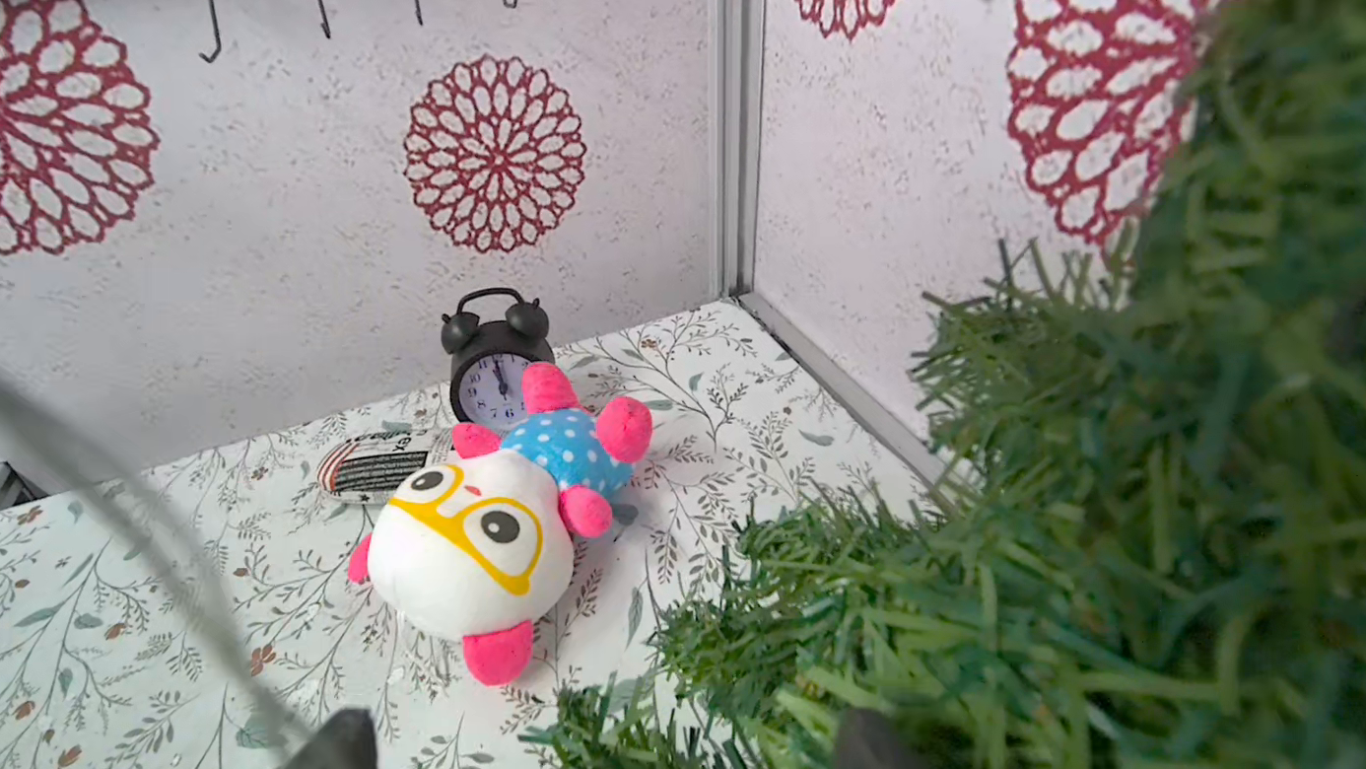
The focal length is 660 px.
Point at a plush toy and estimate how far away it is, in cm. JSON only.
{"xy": [466, 556], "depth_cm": 37.1}
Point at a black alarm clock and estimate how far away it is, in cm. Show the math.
Pixel: (492, 351)
Endpoints: (452, 366), (552, 353)
Apparent span = √((552 - 452)² + (366 - 353)²) = 101 px
True span ≈ 7.9 cm
Depth = focal length × true span / apparent span = 660 × 7.9 / 101 = 51.6 cm
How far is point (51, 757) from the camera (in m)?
0.382
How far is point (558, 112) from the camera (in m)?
0.614
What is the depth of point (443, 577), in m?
0.368
